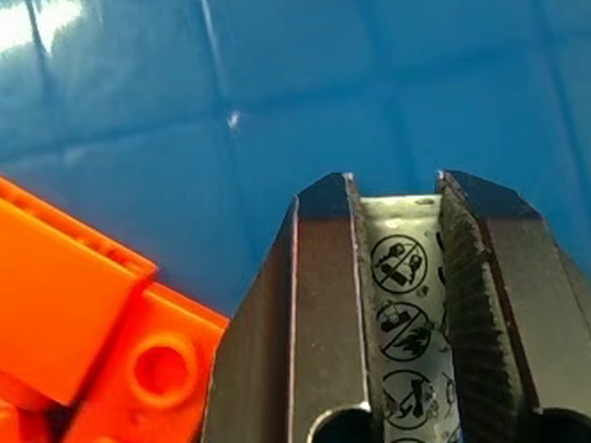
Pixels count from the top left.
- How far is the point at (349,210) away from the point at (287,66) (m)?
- 0.030 m
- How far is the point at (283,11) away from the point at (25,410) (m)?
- 0.069 m
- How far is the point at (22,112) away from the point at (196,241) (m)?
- 0.034 m
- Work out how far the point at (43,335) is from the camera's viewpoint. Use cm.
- 9.4 cm
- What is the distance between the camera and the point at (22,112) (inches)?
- 4.2 in
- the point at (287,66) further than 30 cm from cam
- no
